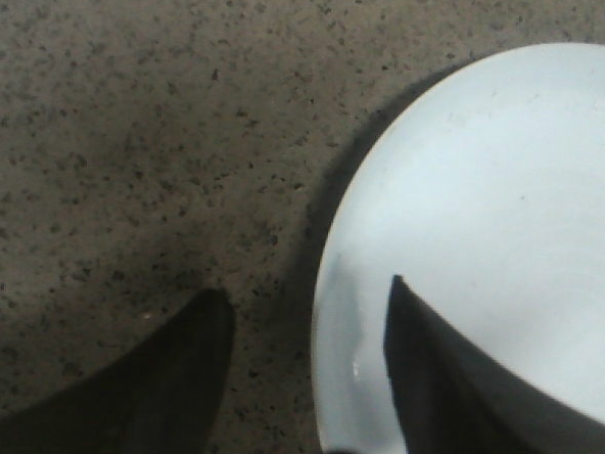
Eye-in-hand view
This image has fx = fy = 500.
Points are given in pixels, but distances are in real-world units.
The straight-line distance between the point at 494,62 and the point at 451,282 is 6.6 cm.
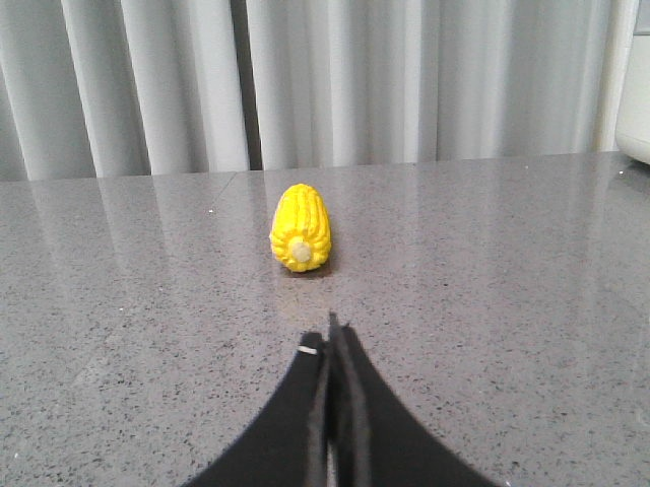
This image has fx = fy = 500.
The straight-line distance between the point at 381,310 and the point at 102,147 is 59.9 cm.
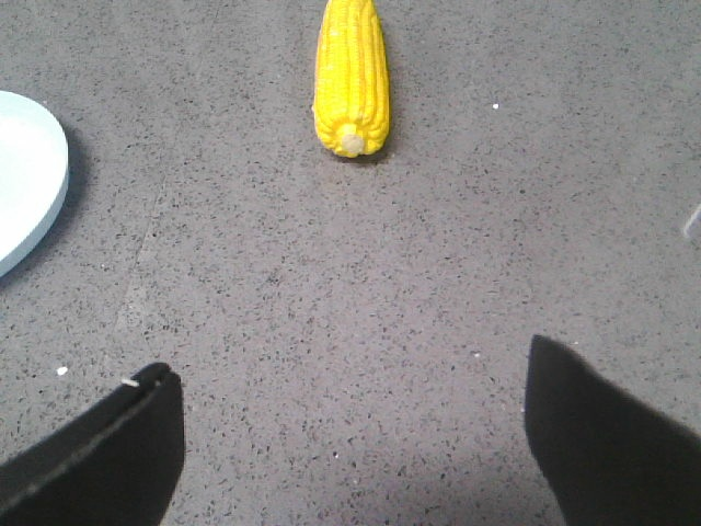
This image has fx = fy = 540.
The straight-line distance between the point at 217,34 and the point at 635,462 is 45.4 cm.
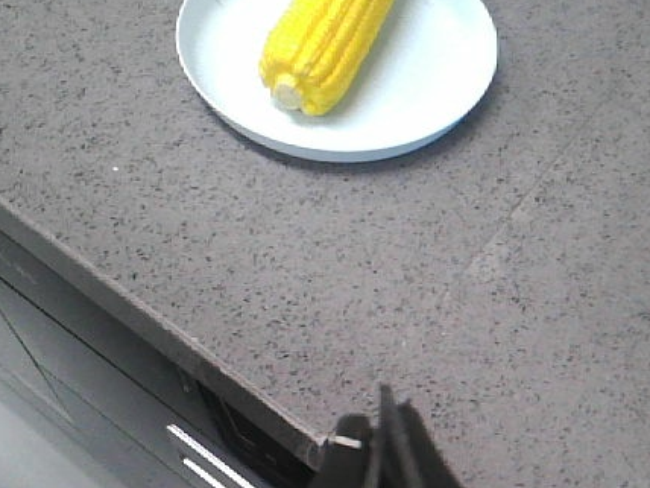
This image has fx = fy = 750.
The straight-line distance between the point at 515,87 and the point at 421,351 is 19.0 cm.
